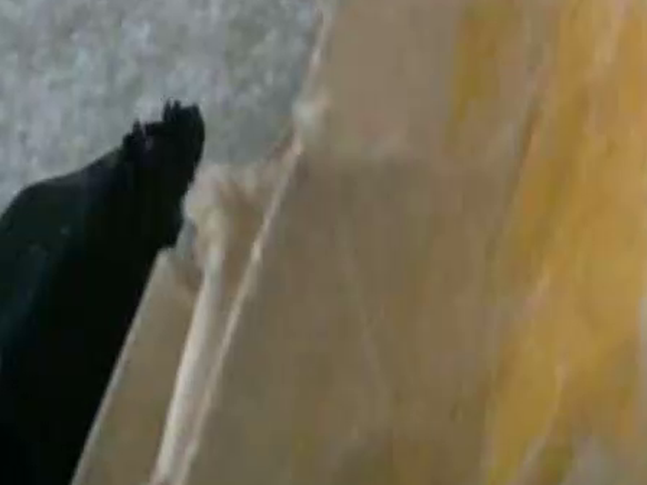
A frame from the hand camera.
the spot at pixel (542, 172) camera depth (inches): 5.0
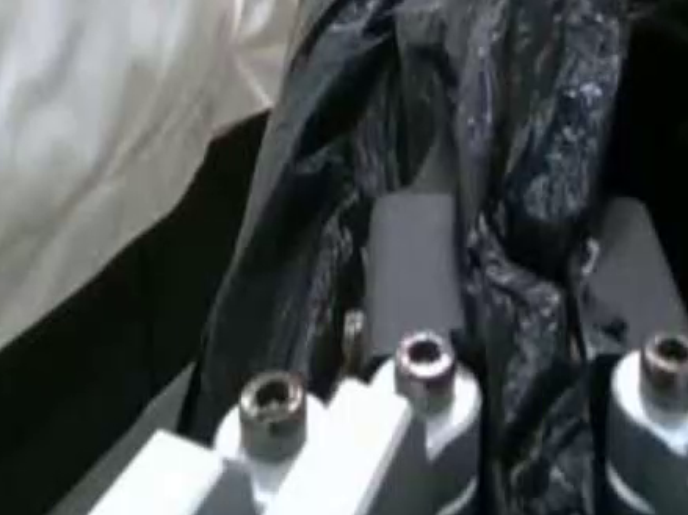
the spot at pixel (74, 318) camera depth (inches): 20.5
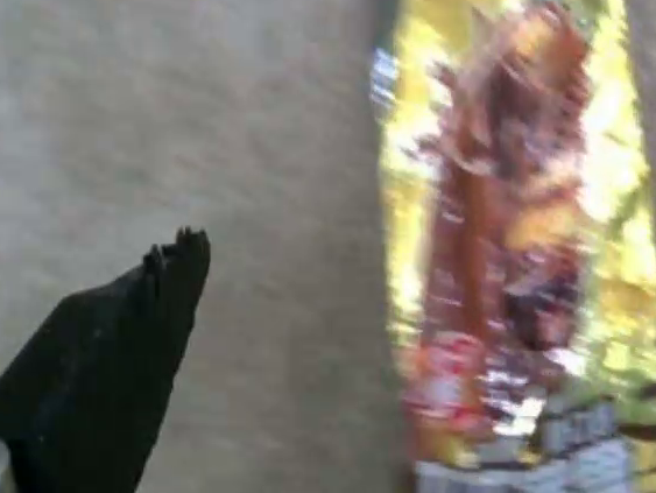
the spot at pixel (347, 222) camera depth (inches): 6.6
